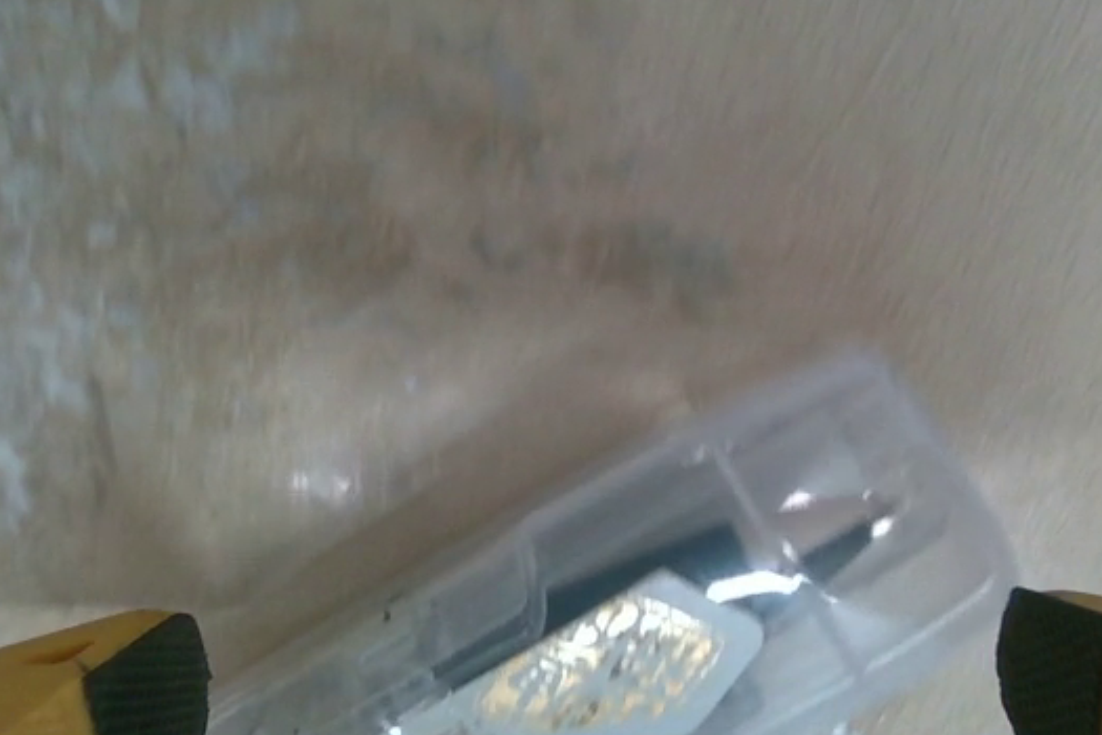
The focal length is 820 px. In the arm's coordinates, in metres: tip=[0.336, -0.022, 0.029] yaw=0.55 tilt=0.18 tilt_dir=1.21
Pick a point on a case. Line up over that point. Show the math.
Case: at (769, 572)
Where the gripper would land: (586, 588)
Offset right in the picture: about 0.025 m
Offset up in the picture: about -0.003 m
Picture right, in the arm's axes = (cos(yaw), sin(yaw)) = (cos(0.55), sin(0.55)) = (0.853, 0.523)
Picture up, in the arm's axes = (-sin(yaw), cos(yaw)) = (-0.523, 0.853)
Move = offset right * picture right + offset up * picture up = 0.025 * (0.853, 0.523) + (-0.003) * (-0.523, 0.853) = (0.023, 0.011) m
New position = tip + move = (0.336, -0.022) + (0.023, 0.011) = (0.359, -0.011) m
Length of the move = sqrt(0.023^2 + 0.011^2) = 0.025 m
Lined up before moving (within 0.02 m)? 0.025 >= 0.02, so no
